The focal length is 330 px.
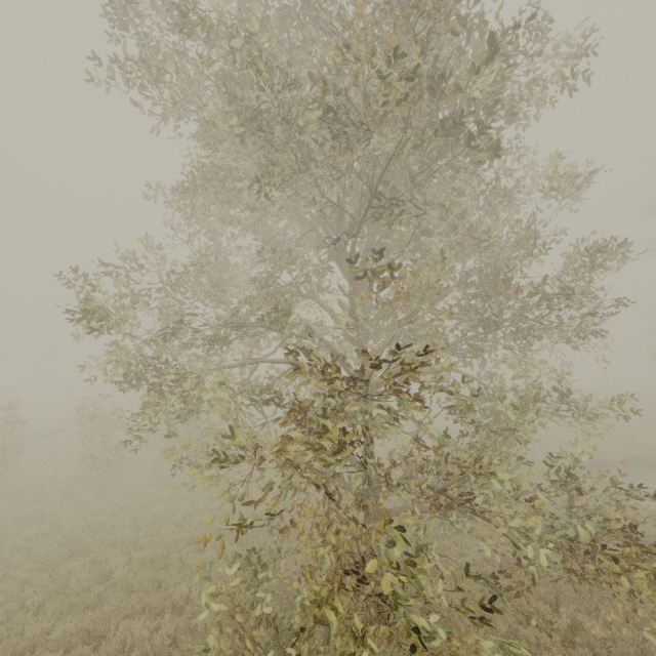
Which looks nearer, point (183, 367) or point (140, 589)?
point (183, 367)

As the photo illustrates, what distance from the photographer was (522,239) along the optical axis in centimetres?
795

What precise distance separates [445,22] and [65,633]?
14204mm

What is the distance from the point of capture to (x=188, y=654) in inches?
273

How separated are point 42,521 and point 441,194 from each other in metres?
17.2

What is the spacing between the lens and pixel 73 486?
15070mm

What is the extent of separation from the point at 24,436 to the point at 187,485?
28.7m

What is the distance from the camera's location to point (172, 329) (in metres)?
6.70

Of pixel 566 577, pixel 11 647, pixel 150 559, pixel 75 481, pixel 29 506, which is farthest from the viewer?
pixel 75 481

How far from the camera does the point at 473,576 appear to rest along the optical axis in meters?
3.51

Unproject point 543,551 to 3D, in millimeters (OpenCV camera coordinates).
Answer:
(2755, 2859, 4188)

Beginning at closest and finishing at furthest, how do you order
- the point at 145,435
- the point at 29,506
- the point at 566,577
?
the point at 566,577 < the point at 29,506 < the point at 145,435

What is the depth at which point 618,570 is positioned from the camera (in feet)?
14.0

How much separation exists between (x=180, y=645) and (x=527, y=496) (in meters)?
12.3

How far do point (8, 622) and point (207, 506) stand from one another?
20.1 feet

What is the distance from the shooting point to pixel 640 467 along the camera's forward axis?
16.1 m

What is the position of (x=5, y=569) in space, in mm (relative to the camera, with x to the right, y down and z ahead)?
(-9483, 7101, 9648)

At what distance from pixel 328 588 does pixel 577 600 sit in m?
8.02

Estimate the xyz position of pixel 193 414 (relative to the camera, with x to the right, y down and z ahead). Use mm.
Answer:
(-3241, 2083, 7887)

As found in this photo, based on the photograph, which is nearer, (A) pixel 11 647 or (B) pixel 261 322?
(B) pixel 261 322

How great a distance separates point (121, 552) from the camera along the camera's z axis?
34.9ft

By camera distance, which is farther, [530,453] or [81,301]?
[530,453]

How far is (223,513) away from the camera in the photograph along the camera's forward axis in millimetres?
12656
